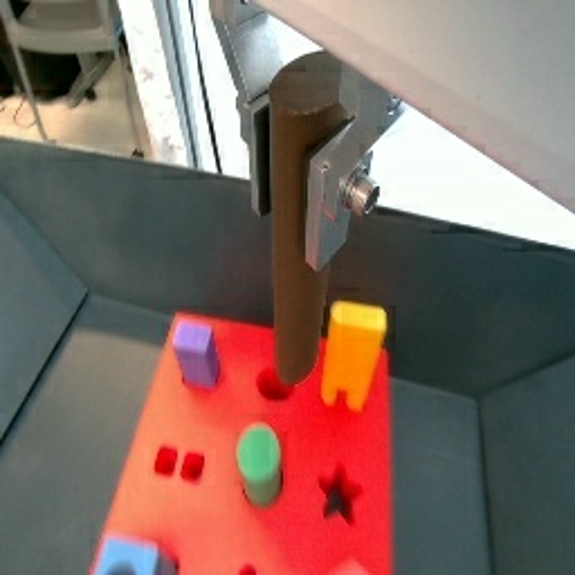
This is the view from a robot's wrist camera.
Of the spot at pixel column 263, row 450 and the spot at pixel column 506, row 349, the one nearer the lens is the spot at pixel column 263, row 450.
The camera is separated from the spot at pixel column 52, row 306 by 425 millimeters.
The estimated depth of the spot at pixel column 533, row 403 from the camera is 338 millimeters.
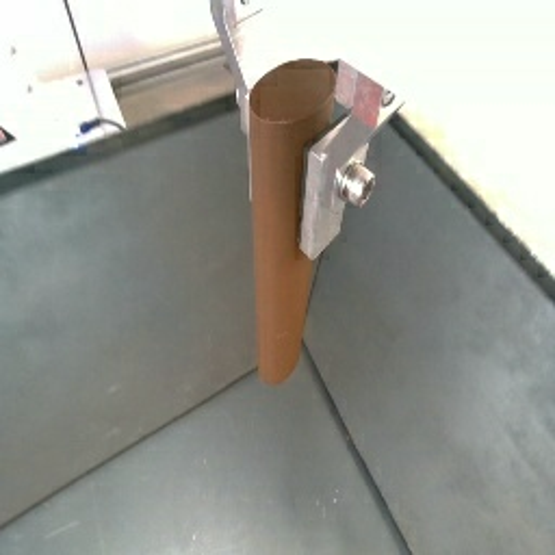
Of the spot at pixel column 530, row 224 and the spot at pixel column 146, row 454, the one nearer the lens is the spot at pixel column 146, row 454.
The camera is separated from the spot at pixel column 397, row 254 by 353 millimeters.
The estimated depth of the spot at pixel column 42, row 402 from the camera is 311 millimeters.
